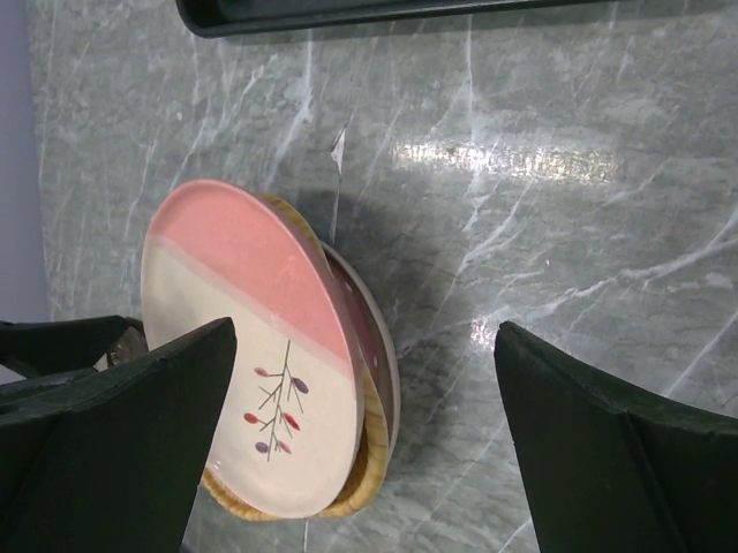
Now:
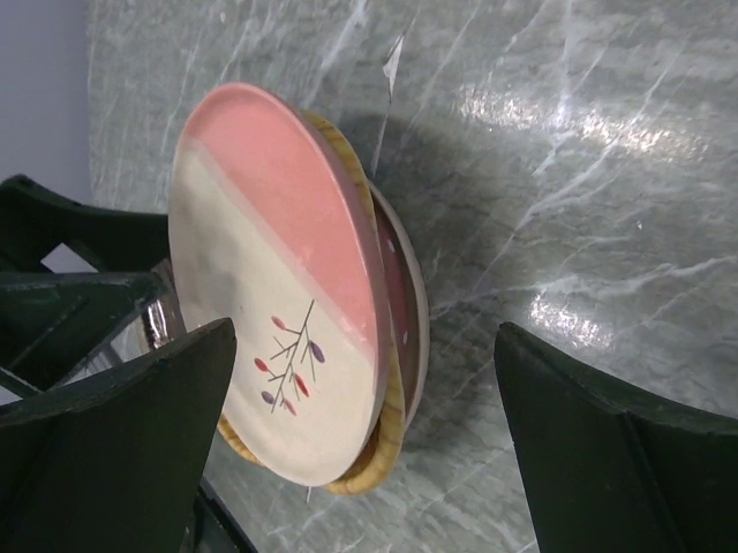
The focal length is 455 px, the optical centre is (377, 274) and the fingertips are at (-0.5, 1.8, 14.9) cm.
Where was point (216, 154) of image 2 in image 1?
[183, 244]
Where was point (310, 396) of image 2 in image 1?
[301, 429]
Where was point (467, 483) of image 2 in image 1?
[449, 497]
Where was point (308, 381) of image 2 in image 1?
[297, 415]
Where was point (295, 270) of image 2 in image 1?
[270, 320]
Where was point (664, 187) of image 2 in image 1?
[559, 231]
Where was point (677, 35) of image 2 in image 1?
[547, 123]
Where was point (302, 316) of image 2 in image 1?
[282, 358]
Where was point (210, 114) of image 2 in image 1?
[174, 210]
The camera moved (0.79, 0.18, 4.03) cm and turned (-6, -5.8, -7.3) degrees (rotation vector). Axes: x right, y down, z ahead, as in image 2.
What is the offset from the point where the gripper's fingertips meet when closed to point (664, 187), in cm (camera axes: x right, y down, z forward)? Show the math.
Same point in image 1: (559, 231)
Lens distortion: small
Without the rotation = (559, 231) rotated by (6, 5.8, 7.3) degrees = (625, 207)
Disparity in x = 625 - 664 = -39 px
Pixels from centre = 625 - 377 = 248 px
Depth = (focal length × move right - pixels from centre × move ahead) / disparity = (455 × 0.79 - 248 × 4.03) / (-39) = (359.45 - 999.44) / (-39) = -639.99 / (-39) = 16.4 cm
Right of the camera ≈ 10.5 cm
Down from the camera ≈ -3.2 cm
Offset = (right, down, depth) - fingertips = (10.5, -3.2, 16.4) - (-0.5, 1.8, 14.9) = (11.0, -5.0, 1.5) cm
Would closing now pinch that exact spot? no
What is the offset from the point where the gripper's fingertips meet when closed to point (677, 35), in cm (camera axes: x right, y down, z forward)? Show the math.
Same point in image 1: (547, 123)
Lens distortion: small
Without the rotation = (547, 123) rotated by (6, 5.8, 7.3) degrees = (633, 88)
Disparity in y = 88 - 35 = 53 px
Pixels from centre = 88 - 274 = -186 px
Depth = (focal length × move down - pixels from centre × move ahead) / disparity = (455 × 0.18 - (-186) × 4.03) / 53 = (81.9 - (-749.58)) / 53 = 831.48 / 53 = 15.7 cm
Right of the camera ≈ 10.5 cm
Down from the camera ≈ -8.4 cm
Offset = (right, down, depth) - fingertips = (10.5, -8.4, 15.7) - (-0.5, 1.8, 14.9) = (11.0, -10.2, 0.8) cm
Would closing now pinch that exact spot? no
